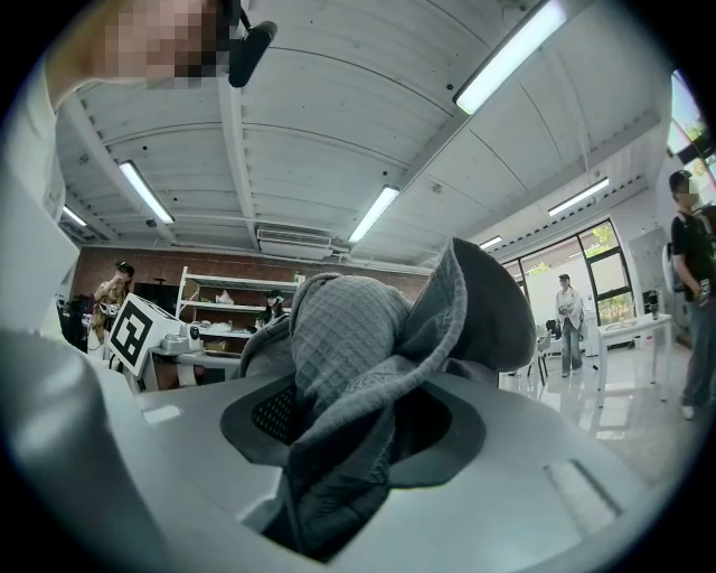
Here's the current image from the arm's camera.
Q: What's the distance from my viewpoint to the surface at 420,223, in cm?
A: approx. 288.3 cm
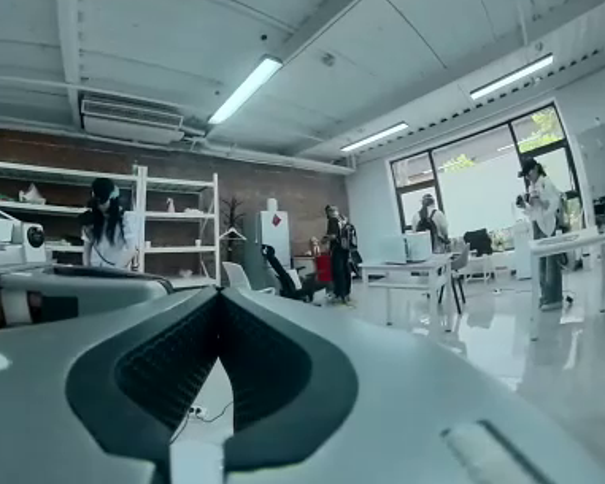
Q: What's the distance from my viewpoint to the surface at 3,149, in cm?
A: approx. 139.7 cm
